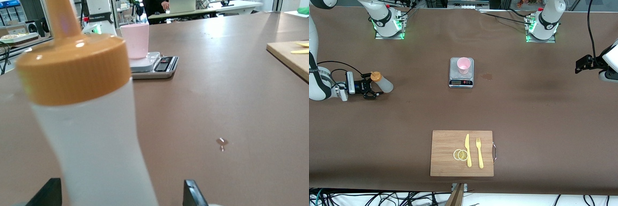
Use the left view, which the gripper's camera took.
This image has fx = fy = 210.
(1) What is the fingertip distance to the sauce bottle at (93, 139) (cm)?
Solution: 8.3cm.
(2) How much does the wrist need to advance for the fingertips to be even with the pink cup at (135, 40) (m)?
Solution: 0.390m.
